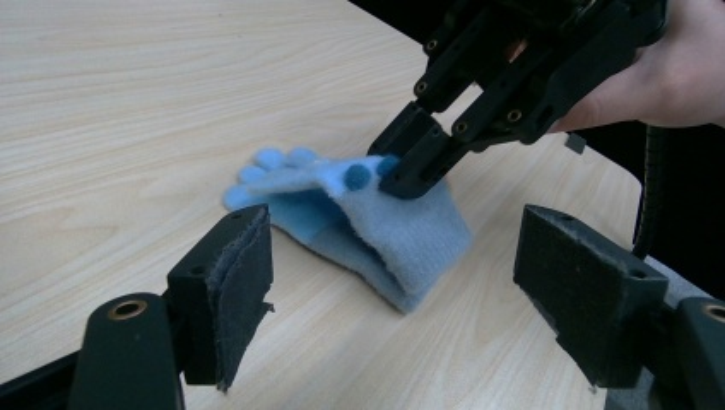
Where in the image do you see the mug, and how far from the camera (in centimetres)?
No mug visible
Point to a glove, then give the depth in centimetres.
(402, 240), 17.4 cm
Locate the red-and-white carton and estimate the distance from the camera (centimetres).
Not visible
